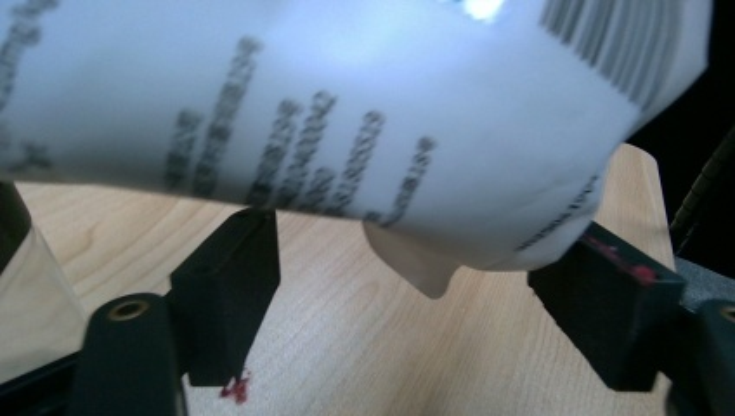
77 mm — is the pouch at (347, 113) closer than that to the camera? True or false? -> true
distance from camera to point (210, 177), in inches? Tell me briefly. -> The camera sees point (210, 177) at a depth of 1.4 in.
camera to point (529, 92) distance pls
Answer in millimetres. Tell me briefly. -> Point (529, 92) lies at roughly 46 mm from the camera.
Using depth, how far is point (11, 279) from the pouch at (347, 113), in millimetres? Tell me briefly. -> The Euclidean distance from point (11, 279) to the pouch at (347, 113) measures 93 mm.
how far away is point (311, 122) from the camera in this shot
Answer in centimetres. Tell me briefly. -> Relative to the camera, point (311, 122) sits at a depth of 3.4 cm.
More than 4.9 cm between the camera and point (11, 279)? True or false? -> true
